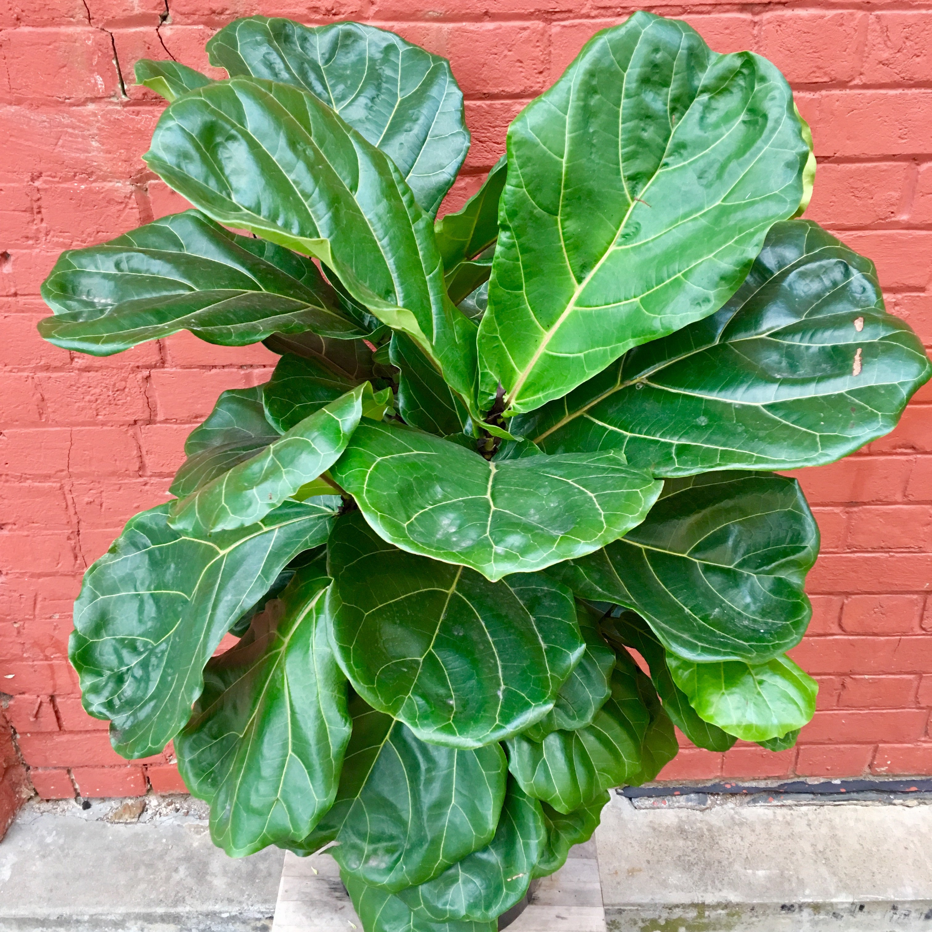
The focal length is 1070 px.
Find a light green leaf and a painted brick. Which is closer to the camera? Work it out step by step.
Light green leaf: at (633, 202), depth ≈ 85.7 cm
Painted brick: at (834, 760), depth ≈ 162.1 cm
Comparison: 85.7 < 162.1
Answer: light green leaf
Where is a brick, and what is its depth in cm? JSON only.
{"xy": [814, 44], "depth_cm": 117.8}
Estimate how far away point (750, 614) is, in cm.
88.7
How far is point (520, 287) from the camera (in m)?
0.877
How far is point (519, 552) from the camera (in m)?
0.715
